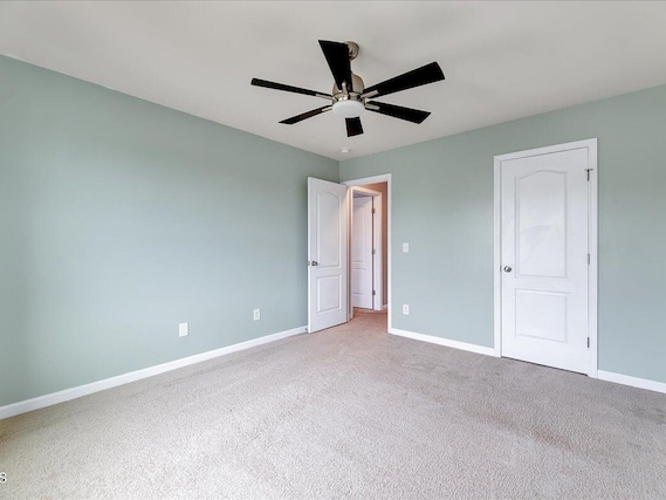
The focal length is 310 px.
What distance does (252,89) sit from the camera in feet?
8.36

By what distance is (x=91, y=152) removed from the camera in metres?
2.49

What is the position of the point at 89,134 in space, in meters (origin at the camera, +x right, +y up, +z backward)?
(-1.88, 0.89, -2.49)

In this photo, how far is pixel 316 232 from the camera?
13.5ft

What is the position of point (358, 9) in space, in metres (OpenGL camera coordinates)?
(0.14, 1.28, -1.68)

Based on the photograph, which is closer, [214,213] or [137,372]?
[137,372]

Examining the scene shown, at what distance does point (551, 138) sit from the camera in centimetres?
290

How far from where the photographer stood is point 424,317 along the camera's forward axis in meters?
3.80

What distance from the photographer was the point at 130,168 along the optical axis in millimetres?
2685

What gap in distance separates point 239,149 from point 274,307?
185 cm

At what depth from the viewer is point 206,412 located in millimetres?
2183

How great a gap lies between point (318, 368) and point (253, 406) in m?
0.81

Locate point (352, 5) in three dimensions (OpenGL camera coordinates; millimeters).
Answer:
(106, 1281, -1648)

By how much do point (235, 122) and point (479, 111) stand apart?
2.39 metres

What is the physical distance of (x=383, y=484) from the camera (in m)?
1.51

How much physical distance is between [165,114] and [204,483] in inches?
113

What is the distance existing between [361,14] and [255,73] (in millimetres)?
937

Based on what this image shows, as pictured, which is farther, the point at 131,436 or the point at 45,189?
the point at 45,189

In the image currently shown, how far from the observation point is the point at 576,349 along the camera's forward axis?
2774mm

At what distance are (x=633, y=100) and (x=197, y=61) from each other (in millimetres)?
3400

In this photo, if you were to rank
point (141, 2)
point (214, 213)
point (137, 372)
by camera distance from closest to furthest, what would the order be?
point (141, 2), point (137, 372), point (214, 213)

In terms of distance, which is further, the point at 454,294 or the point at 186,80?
the point at 454,294

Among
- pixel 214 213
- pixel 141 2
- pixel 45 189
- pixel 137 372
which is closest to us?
pixel 141 2
